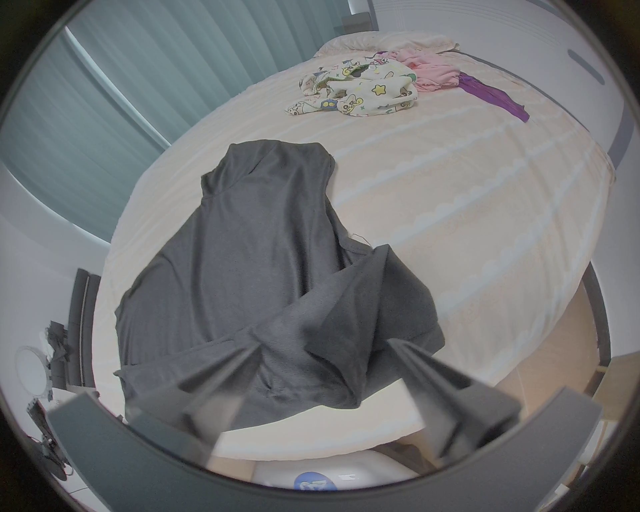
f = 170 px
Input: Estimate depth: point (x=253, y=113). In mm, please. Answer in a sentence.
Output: From where the picture was taken, point (x=253, y=113) is about 433mm away.
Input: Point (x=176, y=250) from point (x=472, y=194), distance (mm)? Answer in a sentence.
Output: distance from point (x=176, y=250) to point (x=472, y=194) is roughly 454mm
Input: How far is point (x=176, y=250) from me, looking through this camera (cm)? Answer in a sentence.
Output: The camera sees point (x=176, y=250) at a depth of 25.9cm.
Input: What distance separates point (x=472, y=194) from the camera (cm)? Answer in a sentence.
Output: The range from the camera to point (x=472, y=194) is 15.1cm.
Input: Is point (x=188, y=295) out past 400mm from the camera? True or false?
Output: false
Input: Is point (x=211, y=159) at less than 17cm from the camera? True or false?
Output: false
